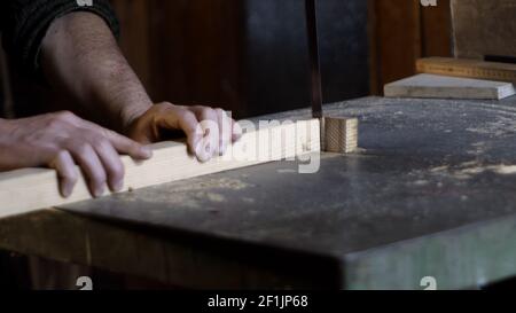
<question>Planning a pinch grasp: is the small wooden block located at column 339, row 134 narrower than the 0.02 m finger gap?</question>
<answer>No</answer>
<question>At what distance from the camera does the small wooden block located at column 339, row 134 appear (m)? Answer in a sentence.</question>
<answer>From where the picture was taken, the small wooden block located at column 339, row 134 is about 2.01 m away.</answer>
